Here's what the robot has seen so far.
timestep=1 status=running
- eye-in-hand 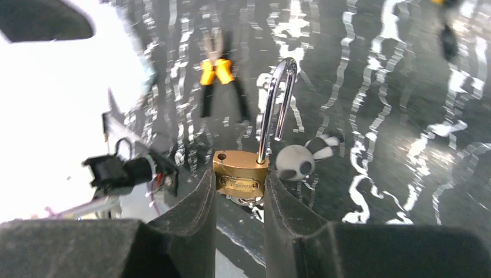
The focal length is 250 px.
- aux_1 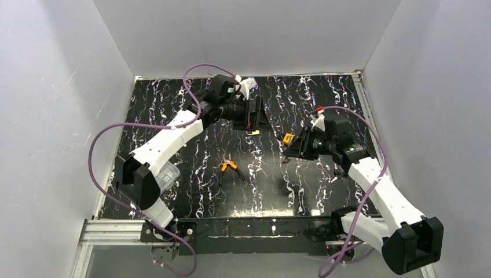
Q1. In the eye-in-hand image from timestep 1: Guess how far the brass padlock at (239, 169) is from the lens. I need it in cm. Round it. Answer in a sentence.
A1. Judging by eye, the brass padlock at (239, 169) is 13 centimetres from the camera.

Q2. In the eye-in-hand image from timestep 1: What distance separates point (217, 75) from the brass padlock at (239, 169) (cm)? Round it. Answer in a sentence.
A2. In the real scene, point (217, 75) and the brass padlock at (239, 169) are separated by 28 centimetres, point to point.

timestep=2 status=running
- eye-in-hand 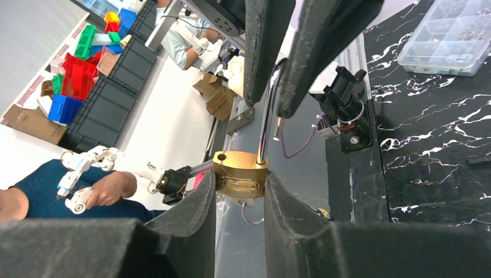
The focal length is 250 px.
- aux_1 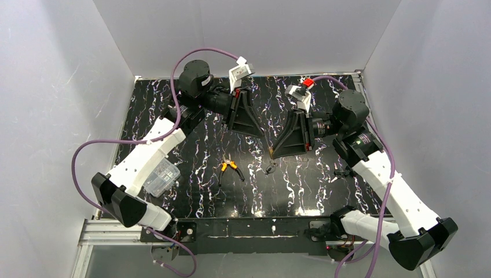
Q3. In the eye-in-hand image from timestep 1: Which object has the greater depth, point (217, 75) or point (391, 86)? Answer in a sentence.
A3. Between point (217, 75) and point (391, 86), the one lying at greater depth is point (217, 75).

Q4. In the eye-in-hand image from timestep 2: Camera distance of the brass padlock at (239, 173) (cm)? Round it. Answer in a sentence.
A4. From the lens, the brass padlock at (239, 173) is about 14 centimetres away.

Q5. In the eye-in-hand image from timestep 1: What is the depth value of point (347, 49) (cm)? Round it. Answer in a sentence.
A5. The range from the camera to point (347, 49) is 25 centimetres.

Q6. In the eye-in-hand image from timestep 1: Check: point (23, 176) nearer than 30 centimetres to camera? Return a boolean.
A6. false

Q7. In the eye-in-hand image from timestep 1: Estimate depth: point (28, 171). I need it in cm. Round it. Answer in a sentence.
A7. Point (28, 171) sits 69 centimetres from the camera.

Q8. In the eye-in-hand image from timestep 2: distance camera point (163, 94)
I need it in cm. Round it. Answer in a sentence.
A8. The distance from the camera to point (163, 94) is 254 centimetres.

